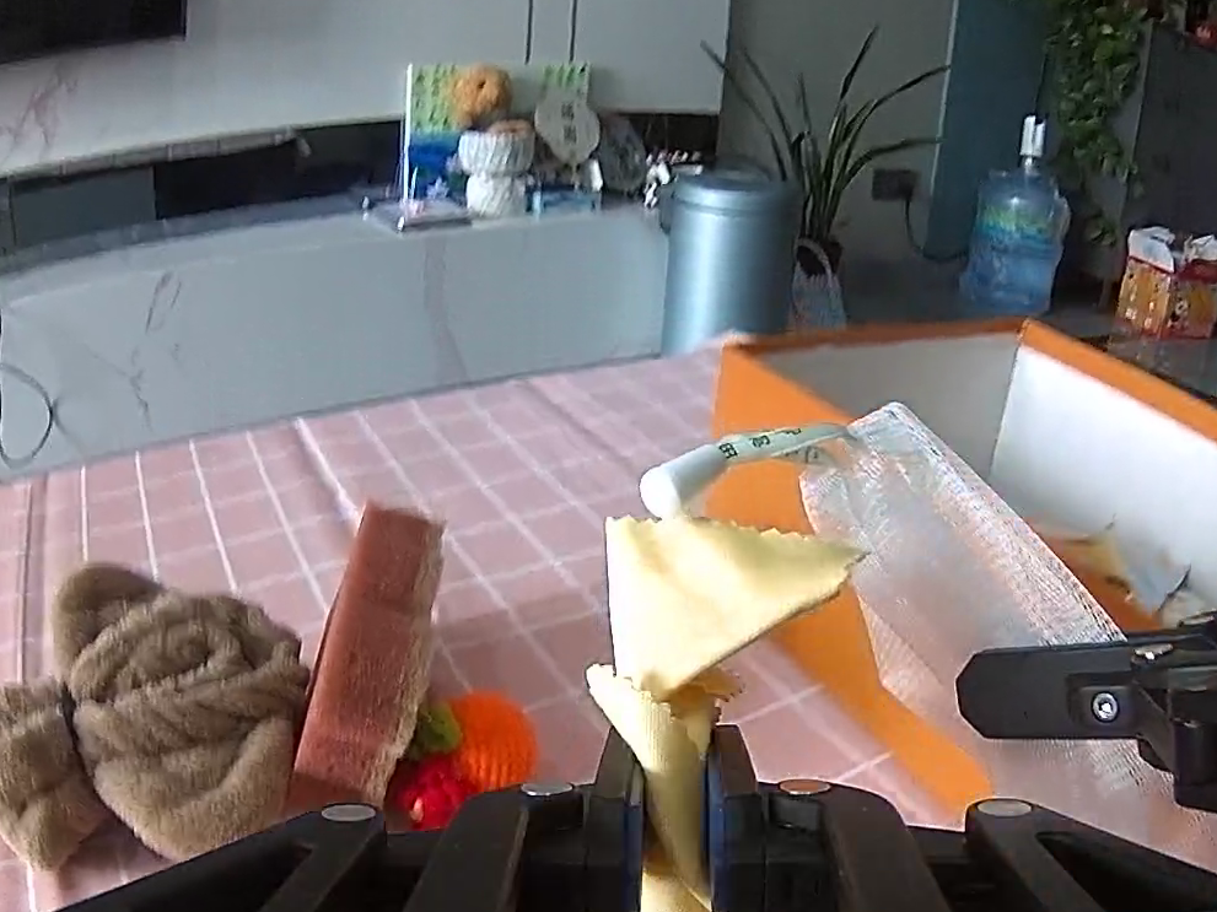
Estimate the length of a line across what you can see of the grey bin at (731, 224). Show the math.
Physical size ≈ 23.4 cm
Edge pixels: (668, 262), (793, 264)
Size in pixels = √((793 − 668)² + (264 − 262)²) = 125 px
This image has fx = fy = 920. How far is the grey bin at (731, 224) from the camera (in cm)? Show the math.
Distance from the camera = focal length × physical size / size in pixels = 920 × 23.4 / 125 = 172.2 cm
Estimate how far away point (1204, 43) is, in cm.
231.1
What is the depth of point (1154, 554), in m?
0.45
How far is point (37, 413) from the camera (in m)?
1.22
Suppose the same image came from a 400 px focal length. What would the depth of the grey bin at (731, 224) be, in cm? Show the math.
Distance from the camera = focal length × physical size / size in pixels = 400 × 23.4 / 125 = 74.9 cm
